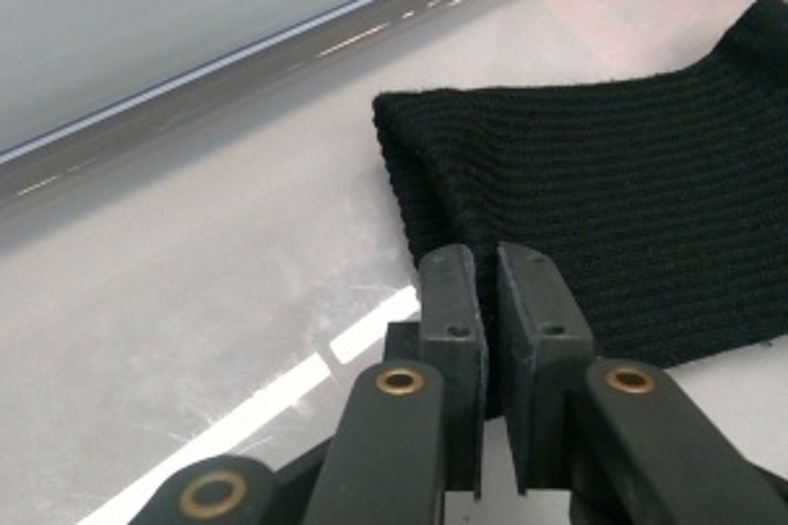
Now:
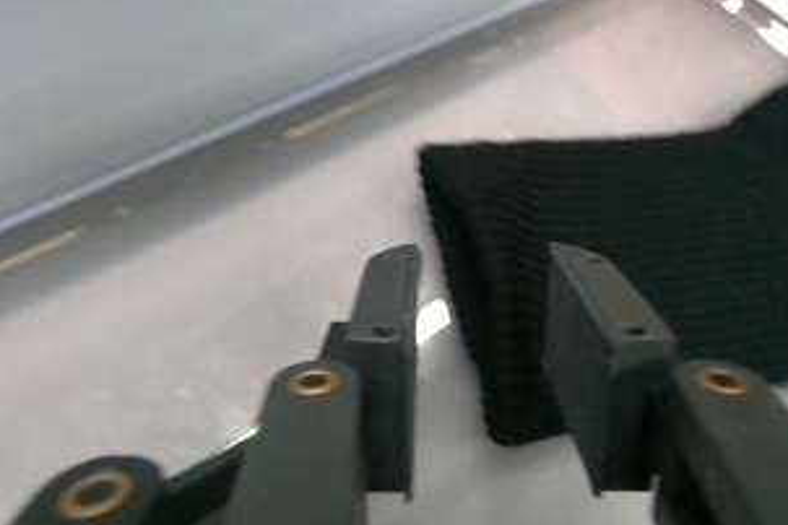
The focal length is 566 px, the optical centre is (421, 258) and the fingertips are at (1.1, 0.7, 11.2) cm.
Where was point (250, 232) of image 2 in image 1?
[211, 190]
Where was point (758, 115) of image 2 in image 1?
[740, 40]
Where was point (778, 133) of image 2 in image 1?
[766, 59]
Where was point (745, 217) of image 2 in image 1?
[729, 160]
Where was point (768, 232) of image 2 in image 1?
[756, 173]
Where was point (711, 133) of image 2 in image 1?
[690, 71]
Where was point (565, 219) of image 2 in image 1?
[532, 175]
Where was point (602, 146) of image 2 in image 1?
[571, 93]
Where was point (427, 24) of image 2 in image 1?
out of view
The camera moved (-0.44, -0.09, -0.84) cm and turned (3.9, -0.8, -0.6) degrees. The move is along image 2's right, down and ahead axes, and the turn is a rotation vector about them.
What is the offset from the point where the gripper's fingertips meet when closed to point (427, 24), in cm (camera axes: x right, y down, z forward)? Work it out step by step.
In image 1: out of view, so can't triangulate
Depth ≈ 16.9 cm
Right of the camera = (x - centre x) · depth / focal length = (427 - 421) · 16.9 / 566 = 0.2 cm
Down from the camera = (y - centre y) · depth / focal length = (24 - 258) · 16.9 / 566 = -7.0 cm
From the fingertips = (right, down, depth) - fingertips = (0.2, -7.0, 16.9) - (1.1, 0.7, 11.2) = (-0.9, -7.7, 5.7) cm
Would the fingertips close on that exact spot? no
